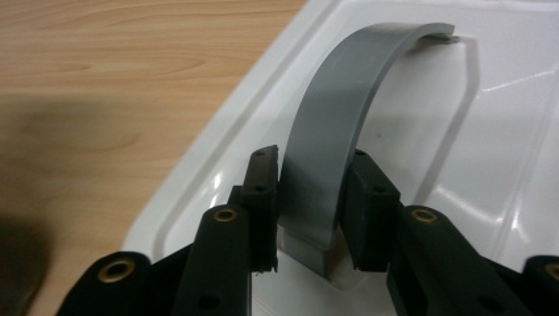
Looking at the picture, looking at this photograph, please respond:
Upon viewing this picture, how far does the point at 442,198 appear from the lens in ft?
0.413

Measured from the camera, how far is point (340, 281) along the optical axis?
0.103 m

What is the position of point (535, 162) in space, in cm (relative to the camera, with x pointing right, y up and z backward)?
(11.3, -0.2, -12.5)

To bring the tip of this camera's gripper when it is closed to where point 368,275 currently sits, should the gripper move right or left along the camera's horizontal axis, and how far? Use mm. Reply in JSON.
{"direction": "right", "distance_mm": 26}

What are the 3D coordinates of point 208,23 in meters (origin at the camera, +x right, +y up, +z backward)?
(-0.053, 0.102, -0.217)

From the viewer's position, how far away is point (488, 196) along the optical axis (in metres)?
0.122

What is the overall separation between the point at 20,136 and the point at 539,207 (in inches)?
11.87

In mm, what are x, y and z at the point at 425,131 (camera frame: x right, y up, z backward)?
(73, 13, -142)

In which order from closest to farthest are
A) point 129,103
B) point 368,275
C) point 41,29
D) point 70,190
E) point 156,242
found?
point 368,275
point 156,242
point 70,190
point 129,103
point 41,29

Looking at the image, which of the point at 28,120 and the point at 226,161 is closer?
the point at 226,161

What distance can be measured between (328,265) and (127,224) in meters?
0.109

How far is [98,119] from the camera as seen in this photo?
0.629ft

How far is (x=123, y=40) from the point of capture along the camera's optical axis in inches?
8.99

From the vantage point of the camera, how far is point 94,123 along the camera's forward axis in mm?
191

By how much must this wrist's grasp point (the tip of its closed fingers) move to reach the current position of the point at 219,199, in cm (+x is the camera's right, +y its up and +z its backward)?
(-3.9, -1.5, -3.4)

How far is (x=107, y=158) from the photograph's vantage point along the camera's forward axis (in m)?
0.175

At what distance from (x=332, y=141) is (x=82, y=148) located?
0.172 metres

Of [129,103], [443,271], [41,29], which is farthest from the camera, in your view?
[41,29]

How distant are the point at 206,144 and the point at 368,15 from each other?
134 mm

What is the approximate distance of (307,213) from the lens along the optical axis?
0.295ft

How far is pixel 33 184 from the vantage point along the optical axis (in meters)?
0.176

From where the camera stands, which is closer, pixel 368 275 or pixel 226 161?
pixel 368 275

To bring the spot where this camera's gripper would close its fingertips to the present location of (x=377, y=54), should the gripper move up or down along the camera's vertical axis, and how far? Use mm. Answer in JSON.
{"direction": "up", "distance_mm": 39}

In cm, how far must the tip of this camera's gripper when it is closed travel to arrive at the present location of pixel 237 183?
4.7

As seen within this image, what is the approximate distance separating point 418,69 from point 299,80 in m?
0.067

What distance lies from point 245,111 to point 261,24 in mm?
76

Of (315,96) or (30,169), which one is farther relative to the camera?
(30,169)
